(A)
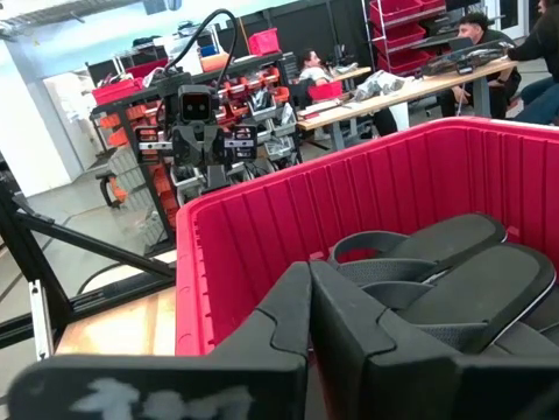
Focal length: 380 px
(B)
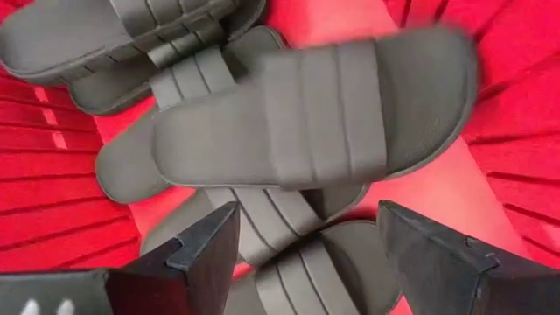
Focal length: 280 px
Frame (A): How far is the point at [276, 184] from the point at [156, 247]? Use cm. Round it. Just about 250 cm.
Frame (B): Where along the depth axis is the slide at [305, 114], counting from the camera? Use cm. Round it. Looks like 18 cm.
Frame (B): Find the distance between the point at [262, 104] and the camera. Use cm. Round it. The point at [262, 104] sits about 19 cm away.
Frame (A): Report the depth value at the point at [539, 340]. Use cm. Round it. Maybe 28 cm.
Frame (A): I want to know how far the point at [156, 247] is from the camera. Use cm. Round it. It's about 280 cm away.
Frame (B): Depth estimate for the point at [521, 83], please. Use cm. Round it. Maybe 15 cm.
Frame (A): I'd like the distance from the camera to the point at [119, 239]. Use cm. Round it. It's 307 cm away.
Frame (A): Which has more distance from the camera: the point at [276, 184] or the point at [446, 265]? The point at [276, 184], I'd say.
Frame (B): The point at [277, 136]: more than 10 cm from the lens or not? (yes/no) Yes
